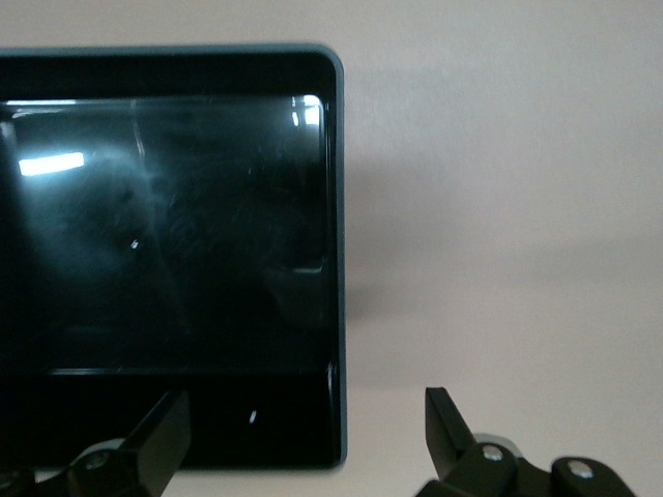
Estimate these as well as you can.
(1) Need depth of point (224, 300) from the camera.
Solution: 13.0 inches or so.
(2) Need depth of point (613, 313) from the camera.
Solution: 12.7 inches or so.
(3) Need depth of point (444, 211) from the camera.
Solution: 12.0 inches or so.
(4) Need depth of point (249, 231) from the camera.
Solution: 12.4 inches or so.
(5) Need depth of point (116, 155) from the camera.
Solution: 11.8 inches or so.
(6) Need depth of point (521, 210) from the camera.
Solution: 12.0 inches or so.
